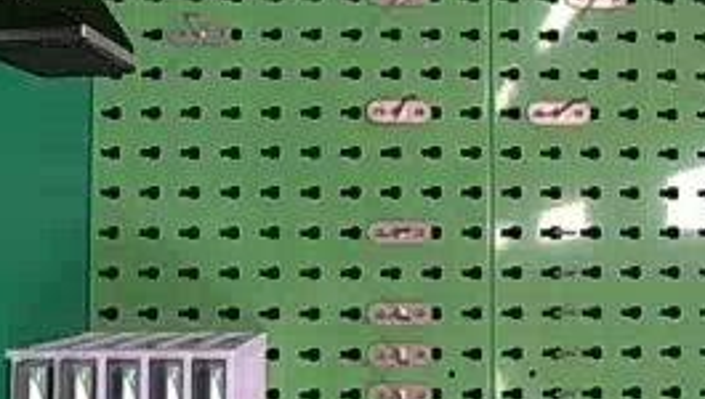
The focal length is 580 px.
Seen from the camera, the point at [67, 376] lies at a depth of 561 mm.
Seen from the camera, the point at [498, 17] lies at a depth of 733 mm.
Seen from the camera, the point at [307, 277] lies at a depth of 725 mm.
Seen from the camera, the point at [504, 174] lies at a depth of 713 mm.
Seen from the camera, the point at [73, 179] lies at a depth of 703 mm.
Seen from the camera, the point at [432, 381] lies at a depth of 692 mm.
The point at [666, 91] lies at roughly 711 mm from the camera.
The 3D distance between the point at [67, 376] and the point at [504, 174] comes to 531 mm.
